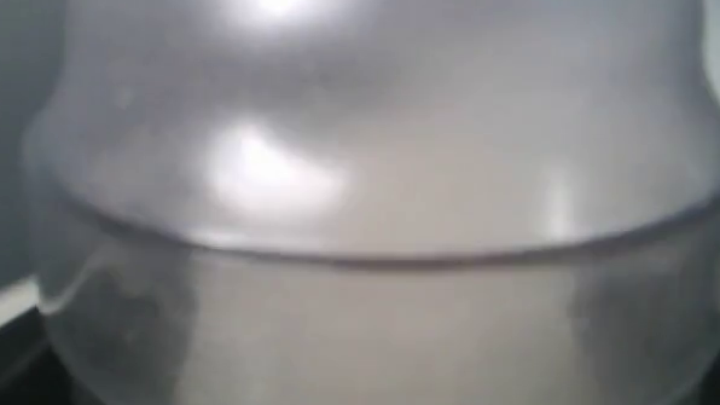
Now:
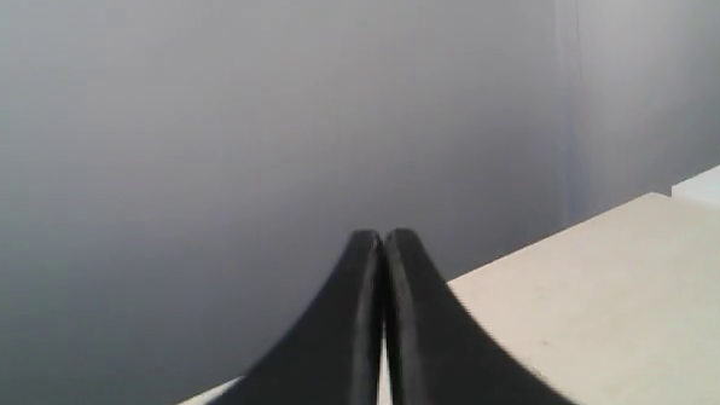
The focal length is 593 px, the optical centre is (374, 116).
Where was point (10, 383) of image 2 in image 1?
out of view
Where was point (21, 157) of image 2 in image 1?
out of view
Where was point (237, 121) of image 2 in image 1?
out of view
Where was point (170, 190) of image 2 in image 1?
out of view
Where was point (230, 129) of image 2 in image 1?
out of view
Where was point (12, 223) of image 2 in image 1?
out of view
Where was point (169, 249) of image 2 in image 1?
out of view
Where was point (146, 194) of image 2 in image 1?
out of view
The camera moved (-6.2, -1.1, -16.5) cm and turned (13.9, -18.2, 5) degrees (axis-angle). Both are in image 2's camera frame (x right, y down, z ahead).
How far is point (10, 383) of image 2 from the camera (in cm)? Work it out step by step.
Same point in image 1: out of view, so can't triangulate
Depth by eye ≈ 84.8 cm
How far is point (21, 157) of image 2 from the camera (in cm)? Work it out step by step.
Same point in image 1: out of view, so can't triangulate
Depth by eye ≈ 80.7 cm
